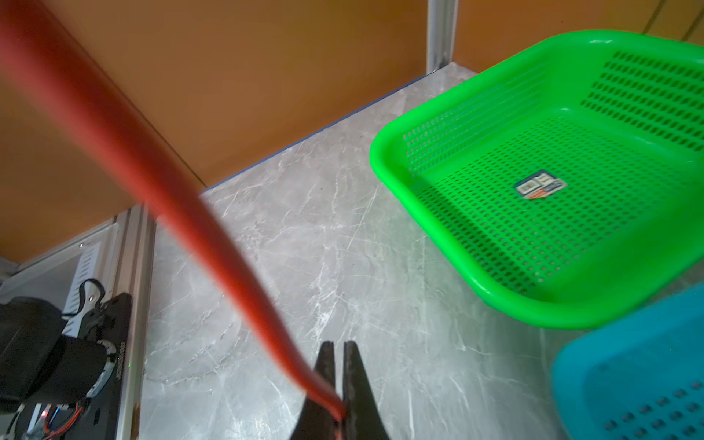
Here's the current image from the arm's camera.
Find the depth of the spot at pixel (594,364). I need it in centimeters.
14 centimeters
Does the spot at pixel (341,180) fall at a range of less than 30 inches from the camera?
yep
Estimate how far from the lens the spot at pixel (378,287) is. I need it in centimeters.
30 centimeters
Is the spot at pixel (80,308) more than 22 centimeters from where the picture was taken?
yep
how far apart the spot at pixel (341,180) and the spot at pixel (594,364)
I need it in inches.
14 inches
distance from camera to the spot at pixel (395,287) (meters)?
0.30 meters
